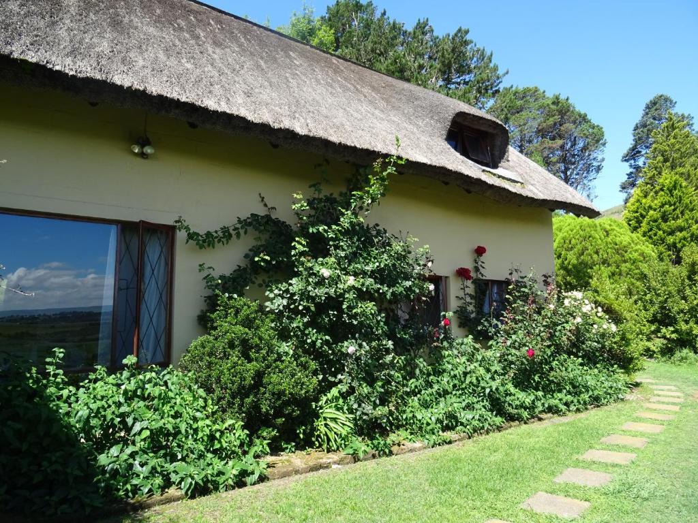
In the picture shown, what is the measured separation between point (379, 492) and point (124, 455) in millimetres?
1792

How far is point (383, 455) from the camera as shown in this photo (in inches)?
183

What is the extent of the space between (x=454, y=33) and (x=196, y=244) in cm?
2152

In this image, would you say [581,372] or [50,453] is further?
[581,372]

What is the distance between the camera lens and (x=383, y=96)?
8.62 m

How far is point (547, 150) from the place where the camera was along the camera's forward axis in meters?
35.6

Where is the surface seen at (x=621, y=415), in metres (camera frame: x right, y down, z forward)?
(3.49, 1.98, 6.44)

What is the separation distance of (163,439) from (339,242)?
9.16ft

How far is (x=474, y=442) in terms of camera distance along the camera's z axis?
5172 millimetres

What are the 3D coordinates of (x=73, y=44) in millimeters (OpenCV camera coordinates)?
(-2309, -1822, 4223)

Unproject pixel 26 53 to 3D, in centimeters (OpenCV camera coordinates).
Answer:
(-243, -157, 380)

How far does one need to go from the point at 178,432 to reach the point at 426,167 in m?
4.46

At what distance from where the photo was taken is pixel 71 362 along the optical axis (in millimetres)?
4422

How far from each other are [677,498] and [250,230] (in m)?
4.50

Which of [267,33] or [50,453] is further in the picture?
[267,33]

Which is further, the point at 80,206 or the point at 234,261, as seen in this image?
the point at 234,261

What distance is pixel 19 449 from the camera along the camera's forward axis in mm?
3285

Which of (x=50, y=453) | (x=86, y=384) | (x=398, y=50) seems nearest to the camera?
(x=50, y=453)

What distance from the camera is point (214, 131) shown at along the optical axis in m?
5.31

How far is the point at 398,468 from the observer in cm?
422

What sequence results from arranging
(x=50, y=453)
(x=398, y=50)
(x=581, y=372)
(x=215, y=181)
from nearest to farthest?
(x=50, y=453) → (x=215, y=181) → (x=581, y=372) → (x=398, y=50)

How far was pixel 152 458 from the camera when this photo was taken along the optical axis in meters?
3.52

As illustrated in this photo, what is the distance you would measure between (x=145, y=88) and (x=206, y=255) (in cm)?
172
